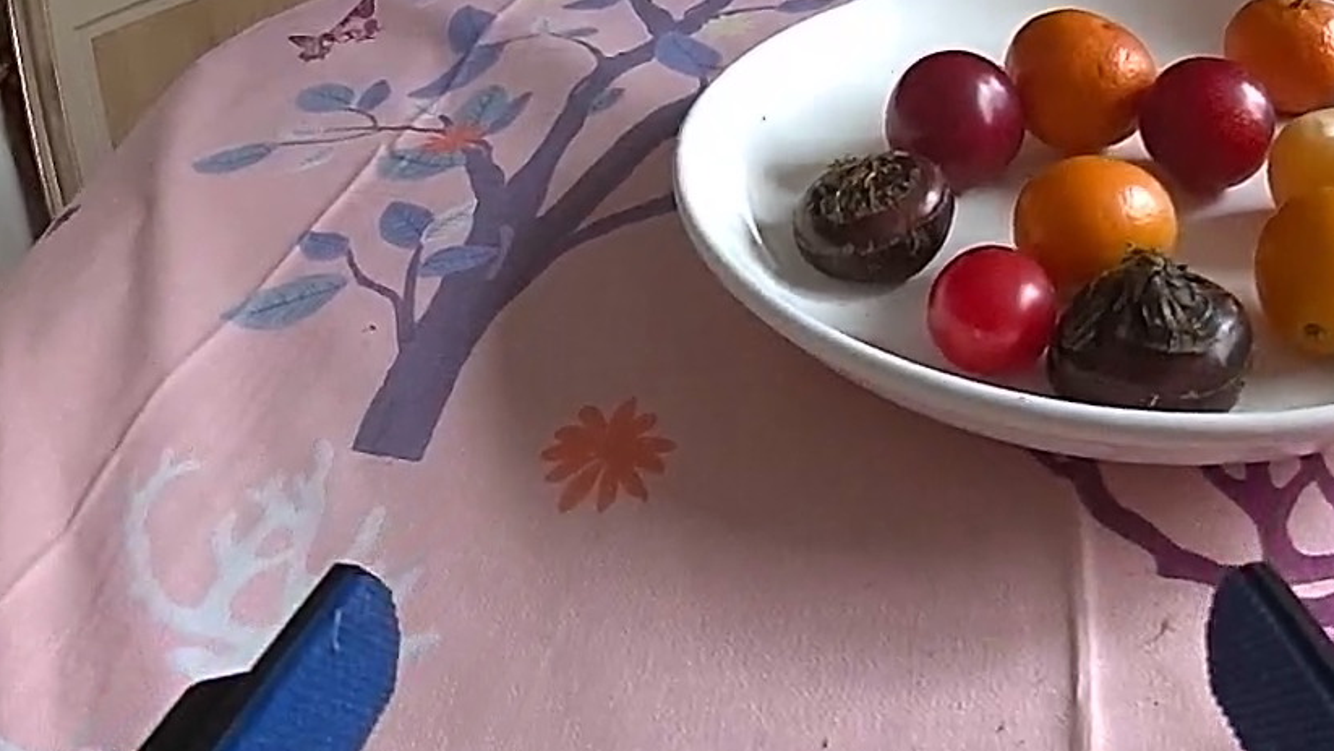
Query: Is the large orange at (x=1078, y=68) narrow enough for gripper fingers that max out at 20 mm? Answer yes or no.
Result: No
Query: The wide white plate at (x=791, y=106): which way does the large orange at (x=1078, y=68) have to move to get there, right or left?
Result: Left
Query: The large orange at (x=1078, y=68) stays where it is. Does the dark fruit at (x=872, y=223) need to be moved left or right to reach it?
Result: Right
Query: Would a finger opening of 20 mm be wide enough for the dark fruit at (x=872, y=223)? Answer yes or no.
Result: No
